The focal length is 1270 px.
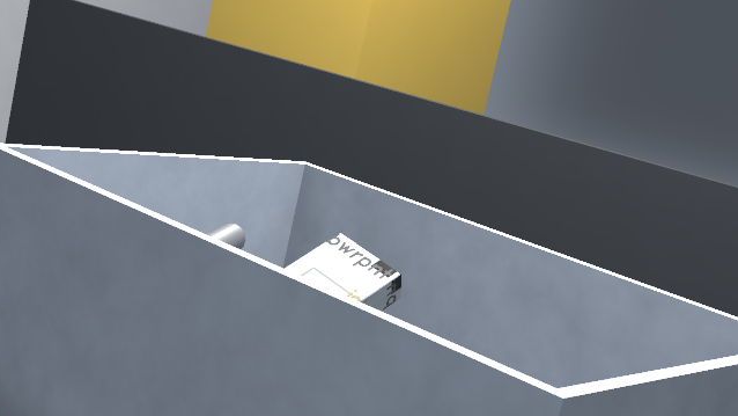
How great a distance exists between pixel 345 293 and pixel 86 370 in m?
0.227

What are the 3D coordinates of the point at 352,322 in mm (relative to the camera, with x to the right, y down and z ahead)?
(-11, 74, 822)

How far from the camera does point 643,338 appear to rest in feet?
3.656

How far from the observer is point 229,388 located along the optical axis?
895mm

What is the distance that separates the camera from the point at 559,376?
117.0 centimetres

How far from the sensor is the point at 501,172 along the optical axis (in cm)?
164.8

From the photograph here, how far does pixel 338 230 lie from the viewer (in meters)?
1.349

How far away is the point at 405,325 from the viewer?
0.802m

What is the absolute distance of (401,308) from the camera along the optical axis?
129.1 centimetres

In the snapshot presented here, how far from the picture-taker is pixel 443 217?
125.9 cm

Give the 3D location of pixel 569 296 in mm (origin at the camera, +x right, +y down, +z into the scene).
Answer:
(185, 81, 1164)

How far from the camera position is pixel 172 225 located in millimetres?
937

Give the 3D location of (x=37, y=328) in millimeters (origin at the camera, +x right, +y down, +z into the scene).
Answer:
(-271, 98, 1041)
